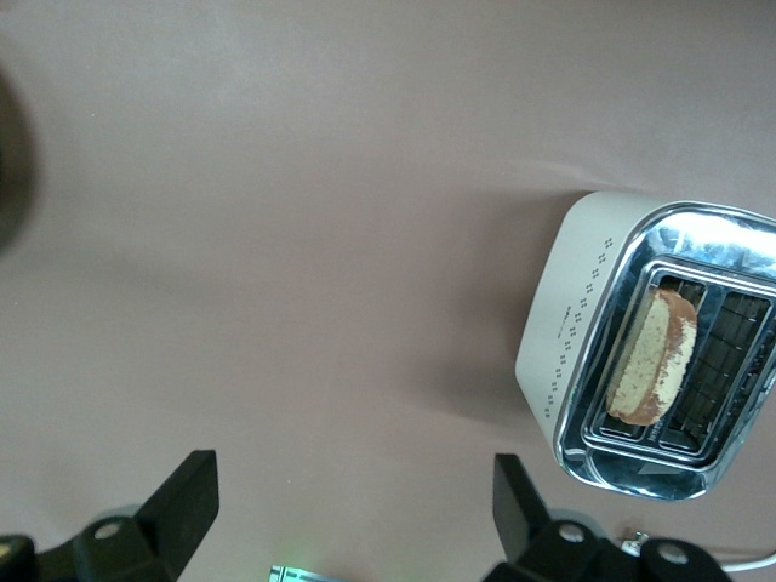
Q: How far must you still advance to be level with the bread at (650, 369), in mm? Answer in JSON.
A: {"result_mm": 183}
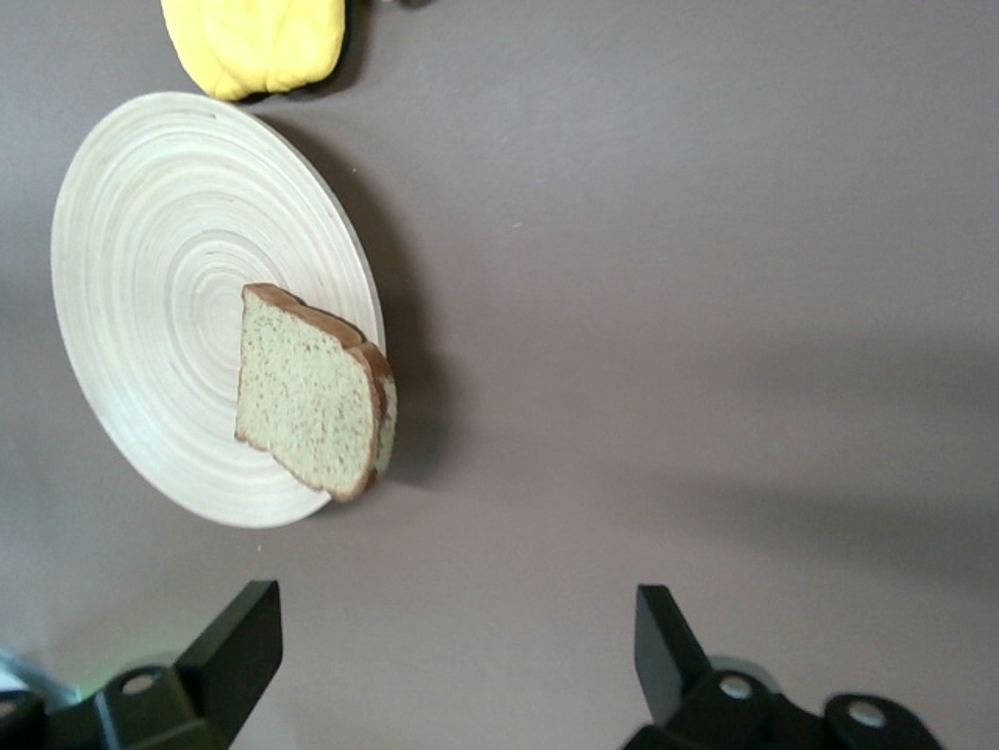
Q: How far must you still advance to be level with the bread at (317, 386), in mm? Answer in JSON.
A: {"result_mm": 218}
